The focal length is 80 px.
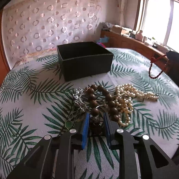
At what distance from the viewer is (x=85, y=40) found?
6.201ft

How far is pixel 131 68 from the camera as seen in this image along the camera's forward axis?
0.850ft

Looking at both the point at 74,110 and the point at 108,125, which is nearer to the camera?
the point at 108,125

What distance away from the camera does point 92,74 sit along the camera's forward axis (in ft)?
0.695

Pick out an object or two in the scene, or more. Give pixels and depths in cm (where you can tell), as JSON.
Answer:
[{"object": "green pendant", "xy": [68, 123], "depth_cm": 12.6}, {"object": "cluttered shelf", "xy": [137, 37], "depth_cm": 122.9}, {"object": "pearl necklace", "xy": [131, 96]}, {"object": "brown wooden bead bracelet", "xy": [107, 99]}, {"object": "black open box", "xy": [82, 60], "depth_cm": 17.2}]

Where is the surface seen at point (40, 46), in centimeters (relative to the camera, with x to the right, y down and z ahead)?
(-113.7, -99.1, 152.1)

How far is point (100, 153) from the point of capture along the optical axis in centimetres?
9.4

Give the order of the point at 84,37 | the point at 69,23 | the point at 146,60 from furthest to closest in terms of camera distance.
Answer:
the point at 84,37 > the point at 69,23 > the point at 146,60

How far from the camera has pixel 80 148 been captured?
0.060m

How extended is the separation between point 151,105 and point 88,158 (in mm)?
171

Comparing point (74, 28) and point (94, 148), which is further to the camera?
point (74, 28)

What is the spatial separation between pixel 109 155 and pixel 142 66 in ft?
1.069

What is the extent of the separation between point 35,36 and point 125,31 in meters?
1.932

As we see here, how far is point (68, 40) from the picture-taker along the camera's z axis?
5.732ft

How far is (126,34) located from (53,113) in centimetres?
193.8

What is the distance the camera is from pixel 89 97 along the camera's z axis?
0.459 ft

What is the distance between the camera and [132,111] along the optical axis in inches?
5.53

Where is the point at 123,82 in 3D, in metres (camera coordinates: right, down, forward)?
(0.087, -0.019, 0.204)
